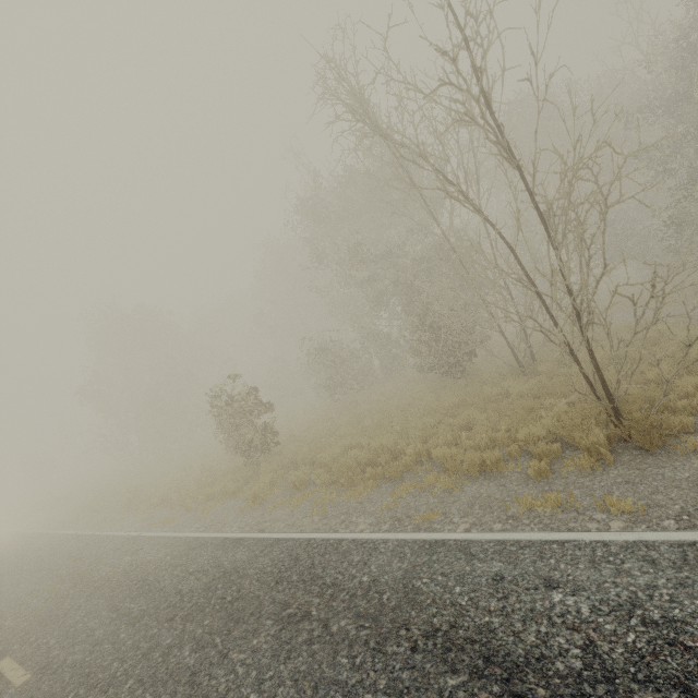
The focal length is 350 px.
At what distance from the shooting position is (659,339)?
1080 cm

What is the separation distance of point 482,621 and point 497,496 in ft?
8.97

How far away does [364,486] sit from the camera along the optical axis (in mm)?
8234

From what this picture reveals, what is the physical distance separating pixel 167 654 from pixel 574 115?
33.5 feet

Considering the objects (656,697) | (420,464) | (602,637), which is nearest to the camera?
(656,697)

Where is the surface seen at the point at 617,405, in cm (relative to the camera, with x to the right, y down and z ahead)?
(488, 102, 634)

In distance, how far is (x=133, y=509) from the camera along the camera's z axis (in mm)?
14570

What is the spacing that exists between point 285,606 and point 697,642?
14.3 feet

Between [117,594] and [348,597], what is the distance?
18.1 ft

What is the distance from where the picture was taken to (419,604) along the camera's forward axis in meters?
4.02

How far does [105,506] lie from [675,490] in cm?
2120

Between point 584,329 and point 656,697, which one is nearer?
point 656,697

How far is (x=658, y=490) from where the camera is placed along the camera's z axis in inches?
187

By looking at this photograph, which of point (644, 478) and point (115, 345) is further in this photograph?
point (115, 345)

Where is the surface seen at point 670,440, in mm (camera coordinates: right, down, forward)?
(5037, 1428, 5473)

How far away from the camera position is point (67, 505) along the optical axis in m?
21.0

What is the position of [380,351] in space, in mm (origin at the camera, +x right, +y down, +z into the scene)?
(2025, 178, 22734)

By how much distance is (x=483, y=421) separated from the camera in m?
9.38

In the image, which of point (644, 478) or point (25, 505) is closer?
point (644, 478)

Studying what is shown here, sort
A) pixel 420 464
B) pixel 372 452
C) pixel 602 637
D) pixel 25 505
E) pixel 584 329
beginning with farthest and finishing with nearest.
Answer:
pixel 25 505, pixel 372 452, pixel 420 464, pixel 584 329, pixel 602 637

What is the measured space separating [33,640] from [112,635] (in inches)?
88.5

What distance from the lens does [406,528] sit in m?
5.97
